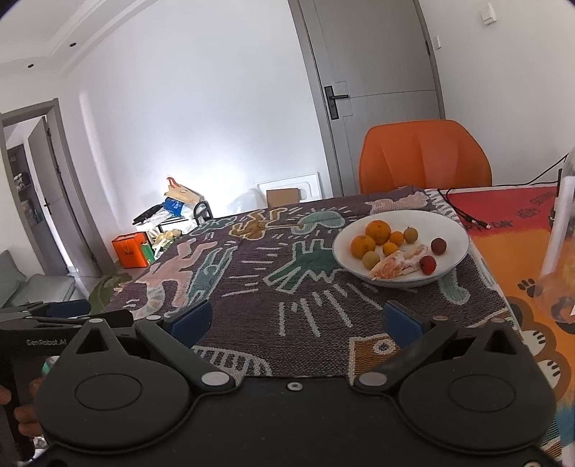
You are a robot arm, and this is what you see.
Does the orange chair at (426,158) sit beyond the 60 cm mark from the camera? Write 1 for yes and 0 for no.

1

Depth of the orange mat at (503,223) from the viewer, in centimeters? Just the number.

41

what is distance between the white bowl at (453,230) and the orange mat at (503,223)
(in centimeters) Just the number.

17

Let me know the depth of the white bowl at (453,230). (in centimeters) Just the number.

37

Report the depth value at point (122,244). (in centimeters) Just the number.

235

How far into the scene is point (309,165), counting from the camera, in centimeters? Just the number.

187

What depth does the camera see point (76,130) at, in centimeters? Just the number.

190

Which is farther from the spot the photo was taken from, point (89,286) or point (401,197)?

point (89,286)

